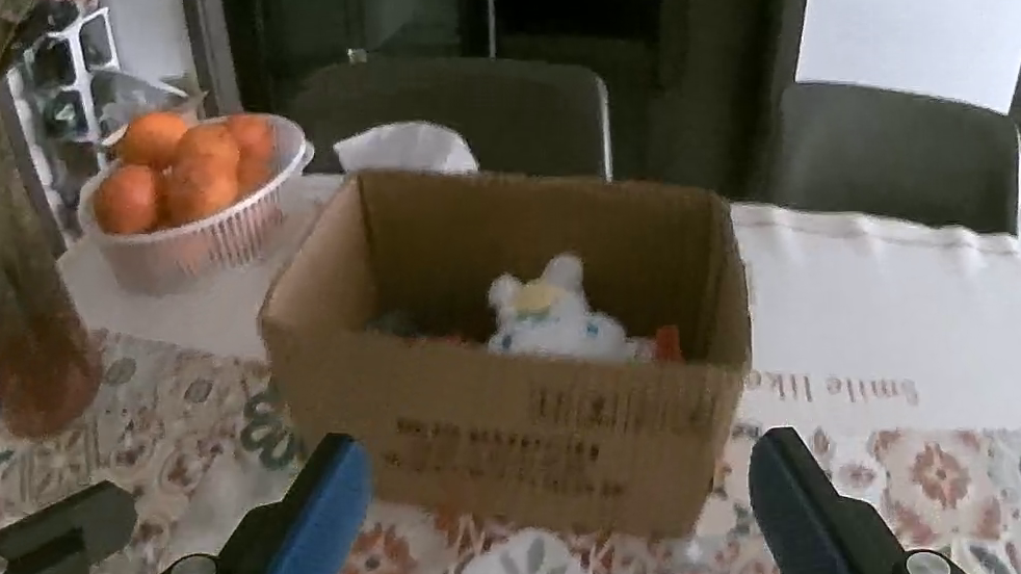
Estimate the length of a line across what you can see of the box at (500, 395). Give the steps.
Real span ~ 20.1 cm
Edges: (492, 514), (515, 177)
Apparent span = sqrt((515 - 492)**2 + (514 - 177)**2) = 338 px
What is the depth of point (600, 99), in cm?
66.3
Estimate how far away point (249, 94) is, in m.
1.67
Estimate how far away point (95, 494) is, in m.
0.12
